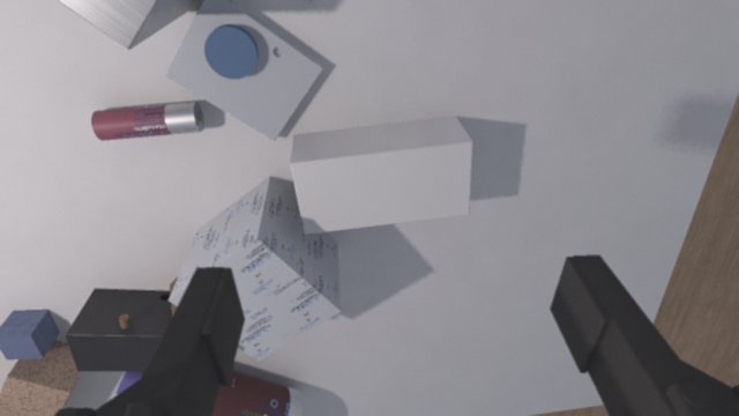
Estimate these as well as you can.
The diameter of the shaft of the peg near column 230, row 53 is 3.3 centimeters.
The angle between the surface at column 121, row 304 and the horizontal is 90°.
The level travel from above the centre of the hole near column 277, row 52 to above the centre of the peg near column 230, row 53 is 2.9 centimeters.
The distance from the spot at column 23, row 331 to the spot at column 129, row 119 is 23.7 centimeters.
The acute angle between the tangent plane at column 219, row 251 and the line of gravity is 0°.
